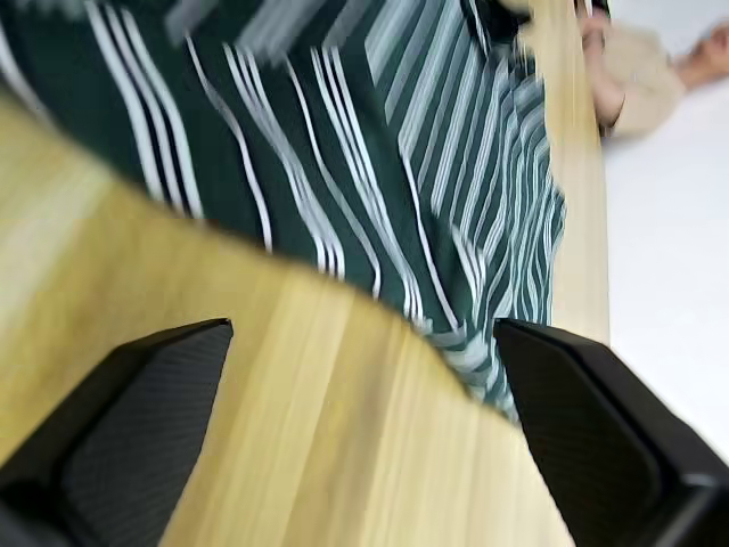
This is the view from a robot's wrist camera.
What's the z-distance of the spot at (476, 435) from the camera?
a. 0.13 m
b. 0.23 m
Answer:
b. 0.23 m
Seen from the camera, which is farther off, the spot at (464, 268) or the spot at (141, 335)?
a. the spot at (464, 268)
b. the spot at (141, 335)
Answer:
a. the spot at (464, 268)
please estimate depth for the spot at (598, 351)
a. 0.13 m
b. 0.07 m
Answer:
b. 0.07 m
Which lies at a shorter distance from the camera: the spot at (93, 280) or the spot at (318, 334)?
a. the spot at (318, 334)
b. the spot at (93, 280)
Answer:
b. the spot at (93, 280)
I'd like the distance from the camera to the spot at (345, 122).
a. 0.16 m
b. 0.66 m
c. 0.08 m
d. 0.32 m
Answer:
a. 0.16 m
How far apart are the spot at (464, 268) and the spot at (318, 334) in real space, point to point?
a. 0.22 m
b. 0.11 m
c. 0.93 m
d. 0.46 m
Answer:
b. 0.11 m
